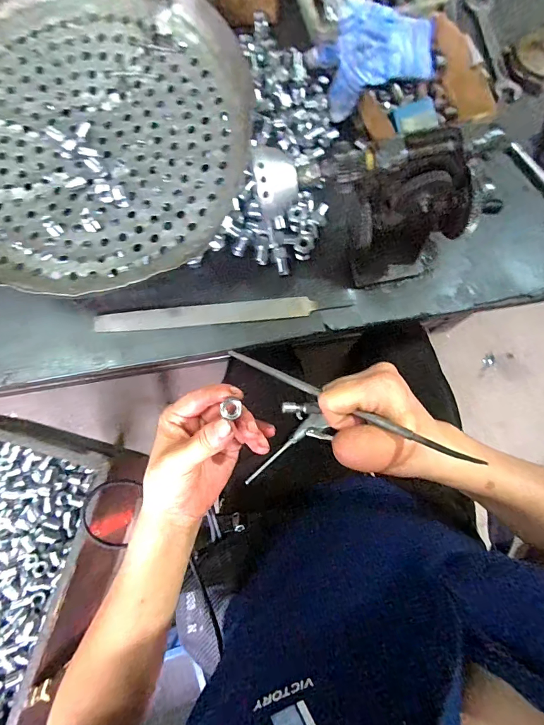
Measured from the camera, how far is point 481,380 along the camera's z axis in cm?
104.4

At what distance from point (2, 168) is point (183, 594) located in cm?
54.8

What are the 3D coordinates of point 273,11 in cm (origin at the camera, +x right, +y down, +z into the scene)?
(0.3, -47.7, 51.3)

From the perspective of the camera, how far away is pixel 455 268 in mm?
449

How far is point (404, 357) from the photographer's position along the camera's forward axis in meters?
0.587

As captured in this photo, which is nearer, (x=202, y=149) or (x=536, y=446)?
(x=202, y=149)

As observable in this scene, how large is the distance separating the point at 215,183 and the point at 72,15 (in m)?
0.276

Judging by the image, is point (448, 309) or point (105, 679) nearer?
point (105, 679)

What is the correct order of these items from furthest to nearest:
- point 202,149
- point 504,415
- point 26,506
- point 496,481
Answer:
point 504,415
point 26,506
point 202,149
point 496,481

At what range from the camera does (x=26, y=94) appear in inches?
17.67

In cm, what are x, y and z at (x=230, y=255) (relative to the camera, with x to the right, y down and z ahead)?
(-5.0, -12.8, 45.4)

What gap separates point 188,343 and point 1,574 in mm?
361

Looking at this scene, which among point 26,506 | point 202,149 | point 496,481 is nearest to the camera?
point 496,481

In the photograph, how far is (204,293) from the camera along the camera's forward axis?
1.532 feet

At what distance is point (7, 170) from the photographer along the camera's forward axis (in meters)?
0.438

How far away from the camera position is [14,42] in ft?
1.492

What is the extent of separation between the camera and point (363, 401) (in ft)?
0.822

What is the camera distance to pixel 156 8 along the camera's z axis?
433 mm

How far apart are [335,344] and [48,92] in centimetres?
50.9

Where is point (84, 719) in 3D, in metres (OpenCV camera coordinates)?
(-0.132, 0.253, 0.269)

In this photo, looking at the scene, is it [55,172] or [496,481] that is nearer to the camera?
[496,481]

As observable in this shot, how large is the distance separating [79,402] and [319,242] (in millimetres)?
790

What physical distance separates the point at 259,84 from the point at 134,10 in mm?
164
